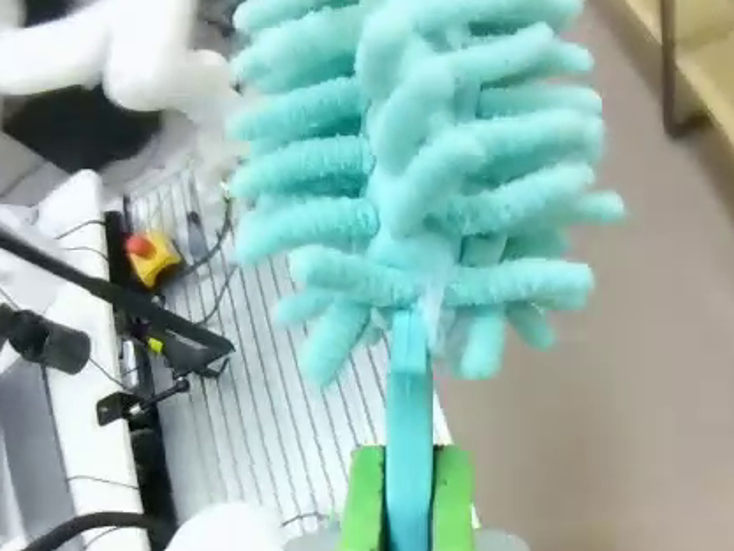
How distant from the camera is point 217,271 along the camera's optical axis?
43.91 inches

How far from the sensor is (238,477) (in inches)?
37.50

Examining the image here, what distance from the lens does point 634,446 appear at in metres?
0.63

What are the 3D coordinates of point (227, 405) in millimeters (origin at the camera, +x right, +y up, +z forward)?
(-229, -210, 1009)

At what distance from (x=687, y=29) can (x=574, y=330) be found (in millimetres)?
366

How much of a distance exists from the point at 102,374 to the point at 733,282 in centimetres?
95.4

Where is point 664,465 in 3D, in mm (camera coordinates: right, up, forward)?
(317, -198, 605)

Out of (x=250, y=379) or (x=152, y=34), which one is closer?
(x=152, y=34)

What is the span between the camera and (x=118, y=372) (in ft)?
3.32

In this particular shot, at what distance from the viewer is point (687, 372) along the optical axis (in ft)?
2.06

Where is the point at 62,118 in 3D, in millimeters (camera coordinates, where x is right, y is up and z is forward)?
(-1139, 606, 2163)

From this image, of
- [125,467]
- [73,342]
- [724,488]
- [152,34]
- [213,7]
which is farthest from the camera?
[213,7]

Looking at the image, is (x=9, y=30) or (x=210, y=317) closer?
(x=9, y=30)

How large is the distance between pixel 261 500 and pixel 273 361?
22.2 cm

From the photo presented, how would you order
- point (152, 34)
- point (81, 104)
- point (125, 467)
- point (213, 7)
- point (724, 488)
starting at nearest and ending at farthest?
point (724, 488)
point (152, 34)
point (125, 467)
point (81, 104)
point (213, 7)

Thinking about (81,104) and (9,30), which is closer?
(9,30)

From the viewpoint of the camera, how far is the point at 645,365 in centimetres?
65.3

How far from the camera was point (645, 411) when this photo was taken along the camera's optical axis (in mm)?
635

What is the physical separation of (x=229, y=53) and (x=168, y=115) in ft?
1.31

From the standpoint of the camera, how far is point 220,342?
35.51 inches

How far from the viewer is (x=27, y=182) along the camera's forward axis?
276.9 centimetres

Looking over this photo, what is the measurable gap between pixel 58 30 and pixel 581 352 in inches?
34.04

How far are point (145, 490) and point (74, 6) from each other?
202.1 centimetres
